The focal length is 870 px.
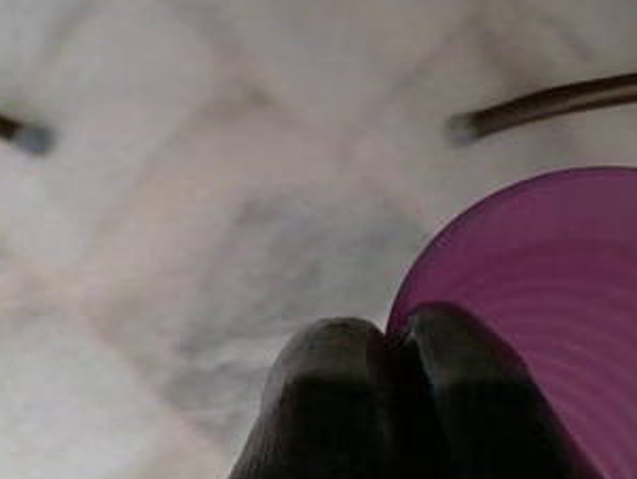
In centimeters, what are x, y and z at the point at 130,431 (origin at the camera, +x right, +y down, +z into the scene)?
(-15.5, 15.8, 70.5)

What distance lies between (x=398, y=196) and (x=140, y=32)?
29.6 centimetres

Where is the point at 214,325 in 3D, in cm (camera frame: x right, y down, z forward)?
(-8.6, 7.2, 72.0)

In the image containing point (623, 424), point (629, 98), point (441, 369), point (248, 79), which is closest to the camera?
point (441, 369)

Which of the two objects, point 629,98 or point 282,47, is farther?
point 282,47

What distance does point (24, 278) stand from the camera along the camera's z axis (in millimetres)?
761

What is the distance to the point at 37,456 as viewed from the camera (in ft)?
2.337

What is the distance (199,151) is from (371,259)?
0.620 feet

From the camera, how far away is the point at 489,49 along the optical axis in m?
0.803

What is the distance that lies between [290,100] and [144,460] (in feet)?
1.129

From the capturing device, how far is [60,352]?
0.734m

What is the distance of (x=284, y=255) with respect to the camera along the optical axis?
0.736m

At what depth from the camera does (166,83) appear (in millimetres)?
814

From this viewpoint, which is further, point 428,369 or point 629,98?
point 629,98

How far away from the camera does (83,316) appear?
0.741 m

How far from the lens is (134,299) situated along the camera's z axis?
2.425ft

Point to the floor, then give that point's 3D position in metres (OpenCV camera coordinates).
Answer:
(22, 306), at (-0.258, 0.059, 0.753)
